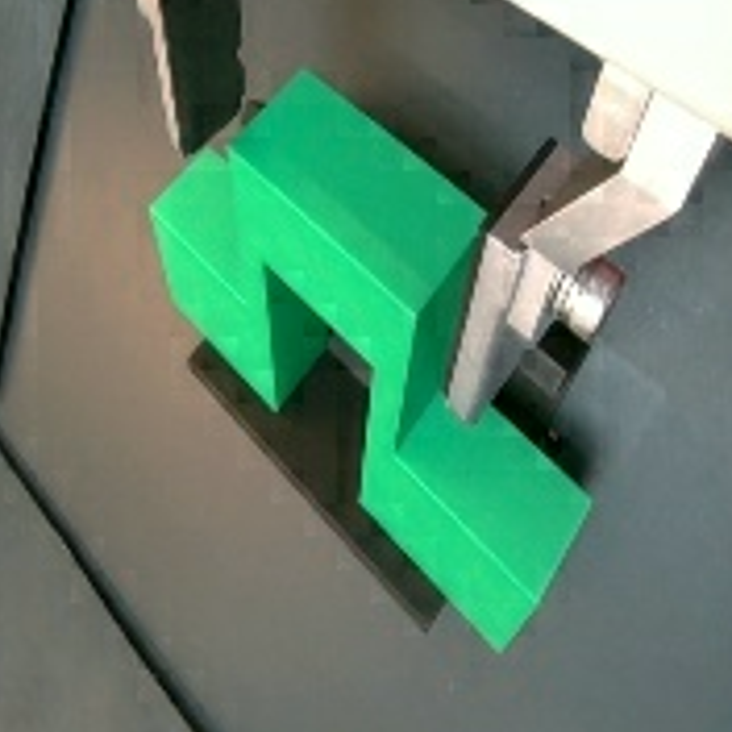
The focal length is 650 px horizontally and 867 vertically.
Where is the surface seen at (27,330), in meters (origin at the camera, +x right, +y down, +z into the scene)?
(-0.197, -0.016, 0.357)

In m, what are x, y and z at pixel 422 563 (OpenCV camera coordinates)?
(0.019, 0.050, 0.224)

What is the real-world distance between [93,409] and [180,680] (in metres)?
0.119

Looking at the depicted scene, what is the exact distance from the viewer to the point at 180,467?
31.5 centimetres

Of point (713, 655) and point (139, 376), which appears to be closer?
point (713, 655)

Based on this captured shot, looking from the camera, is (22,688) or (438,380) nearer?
(438,380)

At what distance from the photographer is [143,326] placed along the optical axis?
31.5 cm

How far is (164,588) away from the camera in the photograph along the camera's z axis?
0.333m

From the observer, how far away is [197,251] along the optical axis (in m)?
0.220

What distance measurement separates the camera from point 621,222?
98 millimetres

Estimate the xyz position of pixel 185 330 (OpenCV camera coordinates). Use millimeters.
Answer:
(-87, -13, 303)

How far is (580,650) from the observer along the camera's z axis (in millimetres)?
239

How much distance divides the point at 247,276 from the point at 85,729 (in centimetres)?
23.3

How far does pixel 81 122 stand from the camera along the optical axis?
1.039ft

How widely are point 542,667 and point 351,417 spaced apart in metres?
0.098

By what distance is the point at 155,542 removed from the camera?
0.331 metres

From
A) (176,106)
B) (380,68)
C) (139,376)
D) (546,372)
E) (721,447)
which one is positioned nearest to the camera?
(176,106)

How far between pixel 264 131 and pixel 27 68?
212 millimetres

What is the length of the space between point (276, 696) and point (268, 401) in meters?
0.125

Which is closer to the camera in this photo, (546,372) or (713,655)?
(546,372)

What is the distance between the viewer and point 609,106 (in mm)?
98

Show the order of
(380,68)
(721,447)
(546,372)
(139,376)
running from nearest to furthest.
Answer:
(546,372)
(721,447)
(380,68)
(139,376)

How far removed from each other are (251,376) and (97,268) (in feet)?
0.438
